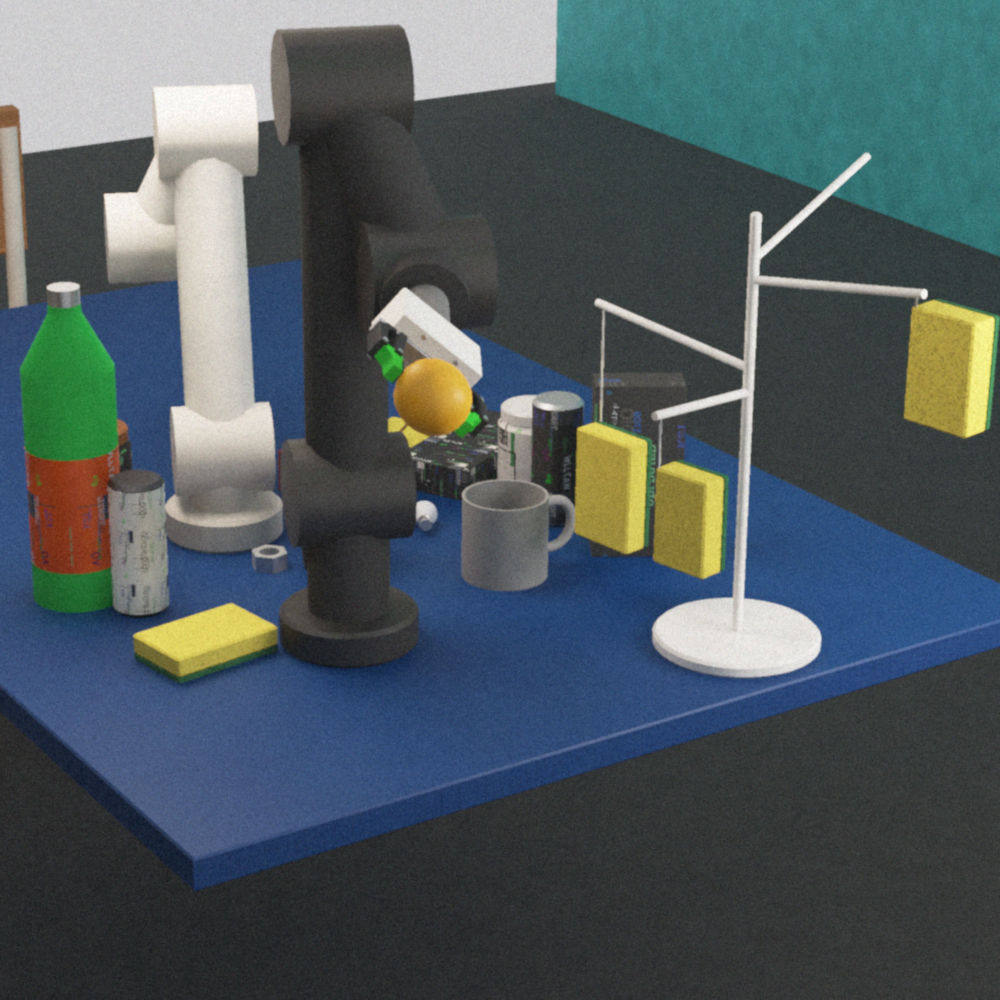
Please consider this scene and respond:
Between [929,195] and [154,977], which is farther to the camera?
[929,195]

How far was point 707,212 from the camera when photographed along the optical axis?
21.731 ft

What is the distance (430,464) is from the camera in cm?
278.6

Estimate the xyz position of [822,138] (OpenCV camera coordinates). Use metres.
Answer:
(0.838, -0.939, 6.787)

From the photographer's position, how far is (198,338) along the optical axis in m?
2.618

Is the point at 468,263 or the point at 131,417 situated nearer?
the point at 468,263

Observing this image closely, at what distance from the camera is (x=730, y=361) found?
235.6 centimetres

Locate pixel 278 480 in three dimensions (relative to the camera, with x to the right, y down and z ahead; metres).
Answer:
(-0.237, -0.021, 2.799)

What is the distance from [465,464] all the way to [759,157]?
4.410 metres

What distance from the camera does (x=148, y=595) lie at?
2.479 m

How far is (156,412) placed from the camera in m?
3.033

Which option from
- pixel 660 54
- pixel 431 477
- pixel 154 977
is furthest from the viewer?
pixel 660 54

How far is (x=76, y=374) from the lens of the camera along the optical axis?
241.8cm

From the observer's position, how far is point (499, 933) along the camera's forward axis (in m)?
3.338

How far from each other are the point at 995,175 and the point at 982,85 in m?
0.215

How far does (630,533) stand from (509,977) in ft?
3.141

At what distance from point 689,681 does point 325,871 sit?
4.031 feet
